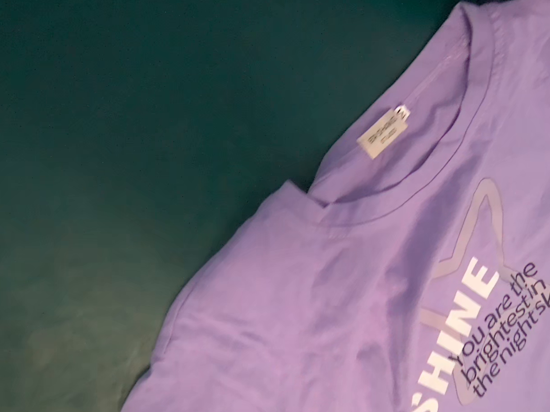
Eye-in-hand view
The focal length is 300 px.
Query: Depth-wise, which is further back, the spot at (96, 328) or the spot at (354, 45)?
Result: Checking the spot at (96, 328) against the spot at (354, 45), the farther from the camera turns out to be the spot at (354, 45).
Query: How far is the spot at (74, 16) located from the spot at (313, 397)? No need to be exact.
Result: The direct distance between the spot at (74, 16) and the spot at (313, 397) works out to 0.24 m.
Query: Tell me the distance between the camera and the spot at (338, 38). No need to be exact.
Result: The depth of the spot at (338, 38) is 0.21 m.
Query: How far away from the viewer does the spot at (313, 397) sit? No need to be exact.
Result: The range from the camera to the spot at (313, 397) is 0.20 m.
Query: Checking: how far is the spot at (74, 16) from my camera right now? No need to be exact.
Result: Along the camera's viewing axis, the spot at (74, 16) is 0.18 m out.
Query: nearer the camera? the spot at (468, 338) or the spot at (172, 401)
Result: In this photo, of the spot at (468, 338) and the spot at (172, 401), the one closer to the camera is the spot at (172, 401).
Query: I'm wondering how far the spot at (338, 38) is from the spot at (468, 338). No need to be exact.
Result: The Euclidean distance from the spot at (468, 338) to the spot at (338, 38) measures 0.24 m.
